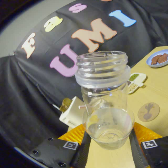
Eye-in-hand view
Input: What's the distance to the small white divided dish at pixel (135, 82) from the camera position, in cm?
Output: 37.6 cm
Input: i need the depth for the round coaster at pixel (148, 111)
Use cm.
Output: 20.9 cm
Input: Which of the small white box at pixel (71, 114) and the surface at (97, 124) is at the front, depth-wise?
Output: The surface at (97, 124)
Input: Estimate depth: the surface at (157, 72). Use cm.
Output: 31.0 cm
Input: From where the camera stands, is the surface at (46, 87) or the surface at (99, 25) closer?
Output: The surface at (99, 25)
